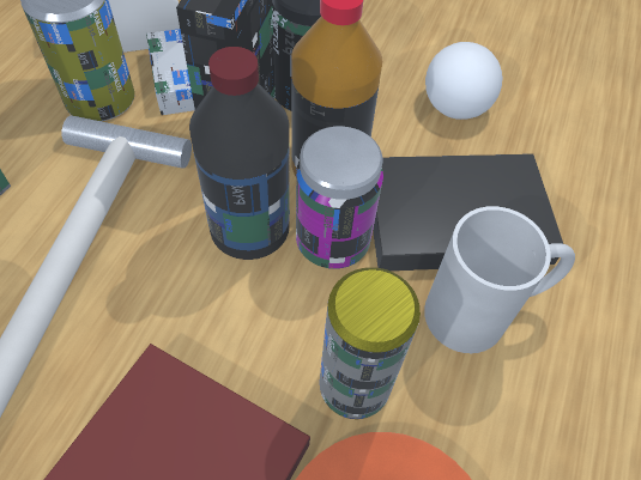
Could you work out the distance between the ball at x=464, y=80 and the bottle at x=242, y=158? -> 251 mm
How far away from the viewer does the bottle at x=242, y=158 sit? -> 407 mm
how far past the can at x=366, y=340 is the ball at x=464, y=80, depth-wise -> 217 mm
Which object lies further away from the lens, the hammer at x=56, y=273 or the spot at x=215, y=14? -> The hammer at x=56, y=273
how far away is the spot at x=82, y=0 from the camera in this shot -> 497 mm
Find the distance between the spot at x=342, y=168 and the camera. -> 427 mm
